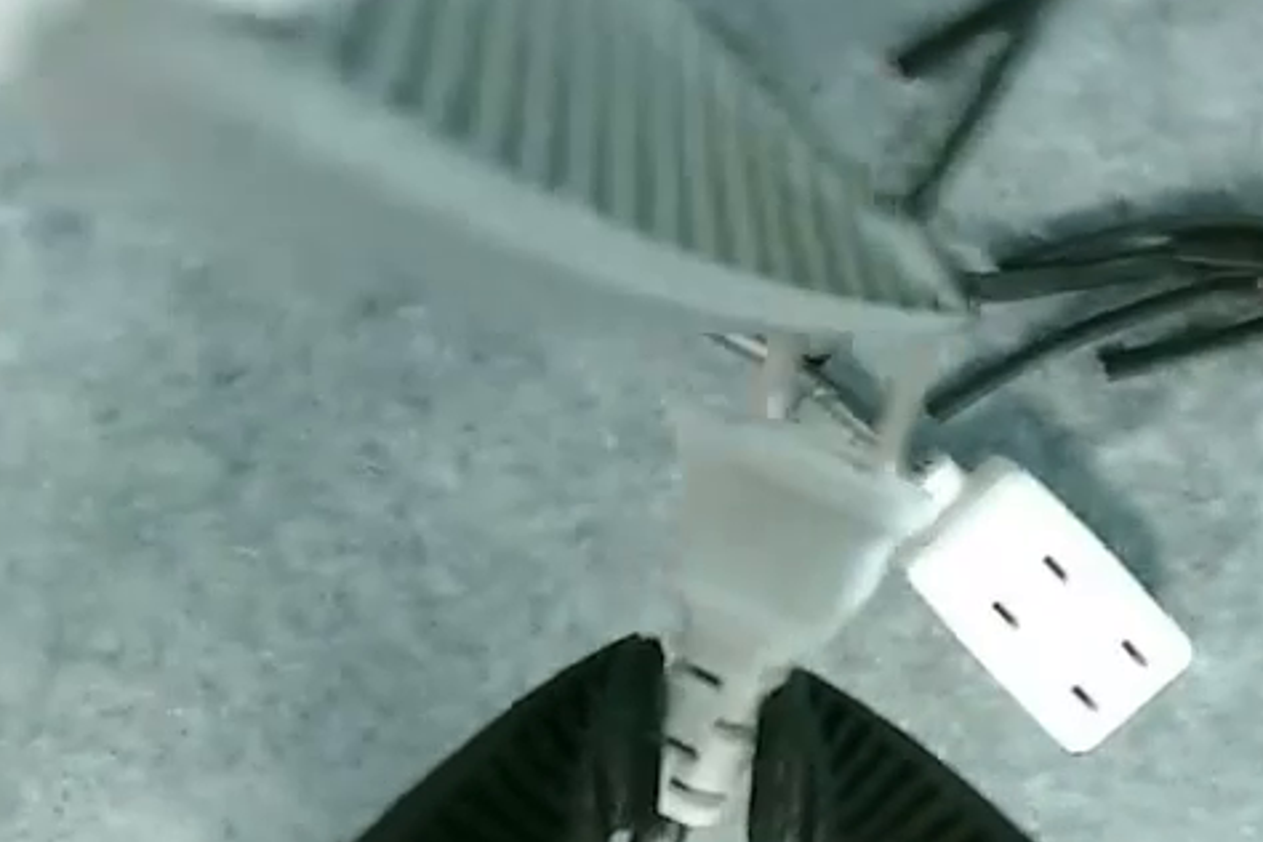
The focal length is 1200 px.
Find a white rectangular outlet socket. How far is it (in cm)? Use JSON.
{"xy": [1045, 608], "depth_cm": 20.8}
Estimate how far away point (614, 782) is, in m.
0.11
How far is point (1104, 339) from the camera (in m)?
0.22
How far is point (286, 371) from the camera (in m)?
0.20
